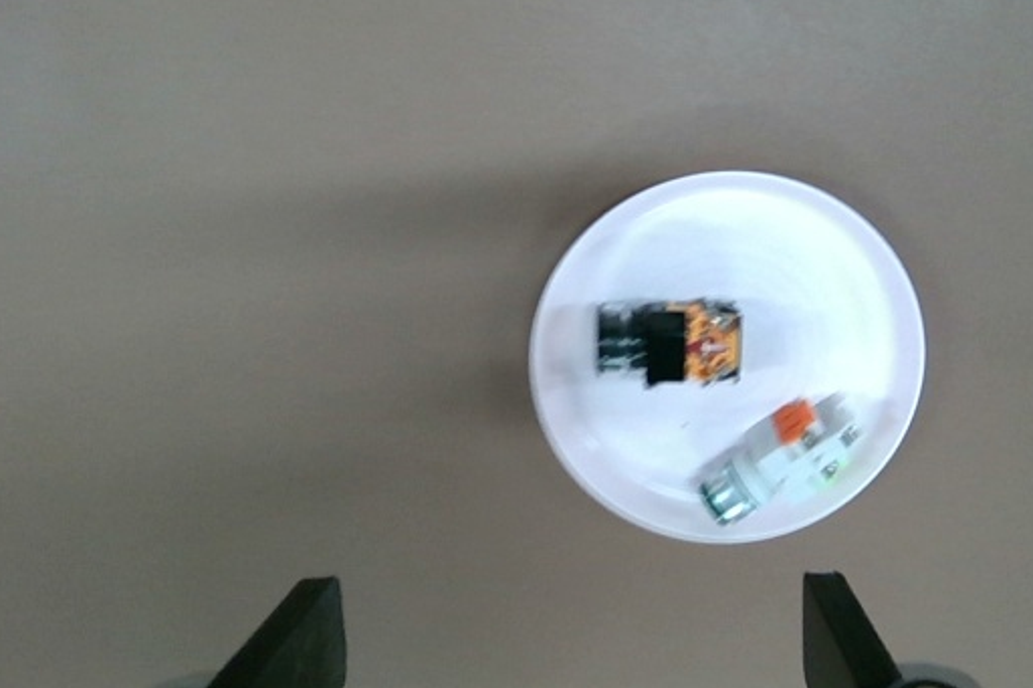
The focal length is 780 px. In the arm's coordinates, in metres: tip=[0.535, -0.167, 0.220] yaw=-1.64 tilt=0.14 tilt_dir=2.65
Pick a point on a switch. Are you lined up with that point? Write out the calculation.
Switch: at (666, 344)
Going straight down, the gripper lands at: (621, 325)
Offset right in the image ~ 0.021 m
Offset up in the image ~ -0.007 m
Image right, in the arm's axes = (cos(yaw), sin(yaw)) = (cos(-1.64), sin(-1.64)) = (-0.069, -0.998)
Image up, in the arm's axes = (-sin(yaw), cos(yaw)) = (0.998, -0.069)
Move = offset right * image right + offset up * image up = 0.021 * (-0.069, -0.998) + (-0.007) * (0.998, -0.069) = (-0.008, -0.020) m
Goal = tip + move = (0.535, -0.167) + (-0.008, -0.020) = (0.527, -0.187) m
Distance to move = sqrt((-0.008)**2 + (-0.020)**2) = 0.022 m
Lined up (within 0.02 m)? 0.022 >= 0.02, so no
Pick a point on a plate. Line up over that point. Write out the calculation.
Plate: at (860, 271)
Going straight down, the gripper lands at: (621, 325)
Offset right in the image ~ 0.113 m
Offset up in the image ~ 0.022 m
Image right, in the arm's axes = (cos(yaw), sin(yaw)) = (cos(-1.64), sin(-1.64)) = (-0.069, -0.998)
Image up, in the arm's axes = (-sin(yaw), cos(yaw)) = (0.998, -0.069)
Move = offset right * image right + offset up * image up = 0.113 * (-0.069, -0.998) + 0.022 * (0.998, -0.069) = (0.014, -0.114) m
Goal = tip + move = (0.535, -0.167) + (0.014, -0.114) = (0.549, -0.281) m
Distance to move = sqrt(0.014**2 + (-0.114)**2) = 0.115 m
Lined up already (within 0.02 m)? 0.115 >= 0.02, so no
